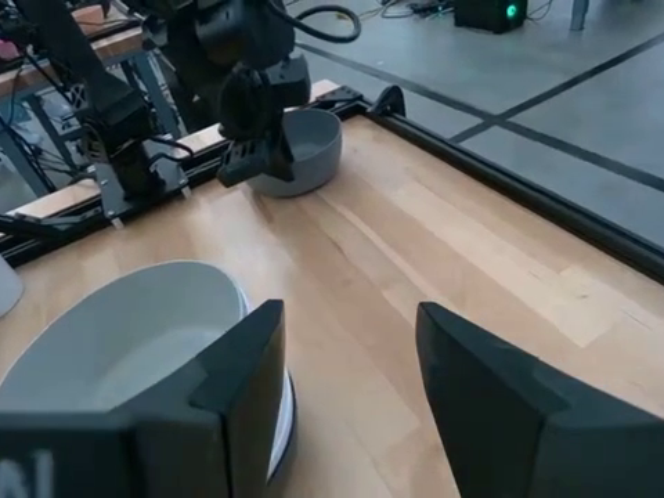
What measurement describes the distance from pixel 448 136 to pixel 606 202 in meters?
0.859

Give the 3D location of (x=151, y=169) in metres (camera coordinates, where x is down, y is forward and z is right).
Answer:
(-0.118, 0.655, -0.268)

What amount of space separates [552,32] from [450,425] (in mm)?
3726

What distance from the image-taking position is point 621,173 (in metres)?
1.869

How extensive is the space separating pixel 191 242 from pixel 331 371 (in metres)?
0.285

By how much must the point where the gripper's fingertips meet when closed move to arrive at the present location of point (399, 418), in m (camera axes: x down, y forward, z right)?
(0.110, 0.231, 0.044)

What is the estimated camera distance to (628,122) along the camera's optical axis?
7.041 ft

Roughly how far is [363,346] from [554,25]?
362.3 cm

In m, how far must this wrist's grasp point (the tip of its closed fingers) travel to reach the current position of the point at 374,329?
0.305

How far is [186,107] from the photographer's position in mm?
2477

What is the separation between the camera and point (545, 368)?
7.3cm

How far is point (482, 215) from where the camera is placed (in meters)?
0.500

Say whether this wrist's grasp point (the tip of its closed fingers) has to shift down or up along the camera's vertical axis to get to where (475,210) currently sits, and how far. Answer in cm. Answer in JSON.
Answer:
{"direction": "up", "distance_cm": 6.2}

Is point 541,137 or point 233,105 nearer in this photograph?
point 233,105

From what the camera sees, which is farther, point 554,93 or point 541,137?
point 554,93

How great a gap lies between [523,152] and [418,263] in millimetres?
1907

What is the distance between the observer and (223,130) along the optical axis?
0.481 metres

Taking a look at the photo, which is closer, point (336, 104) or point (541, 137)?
point (336, 104)

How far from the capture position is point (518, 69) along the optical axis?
280.7cm

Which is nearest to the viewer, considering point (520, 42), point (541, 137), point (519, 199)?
point (519, 199)

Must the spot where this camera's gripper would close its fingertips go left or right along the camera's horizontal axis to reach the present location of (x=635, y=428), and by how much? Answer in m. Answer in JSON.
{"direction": "right", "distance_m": 0.024}

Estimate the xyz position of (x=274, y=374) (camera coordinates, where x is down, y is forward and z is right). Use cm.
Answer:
(2.4, 8.6, -1.1)

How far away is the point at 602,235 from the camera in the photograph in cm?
42.6

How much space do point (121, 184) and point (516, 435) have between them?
675mm

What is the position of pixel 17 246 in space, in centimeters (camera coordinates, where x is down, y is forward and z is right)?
(-0.3, 61.4, -44.5)

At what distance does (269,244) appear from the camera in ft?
1.762

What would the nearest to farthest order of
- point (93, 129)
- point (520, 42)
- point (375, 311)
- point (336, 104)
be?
point (375, 311)
point (93, 129)
point (336, 104)
point (520, 42)
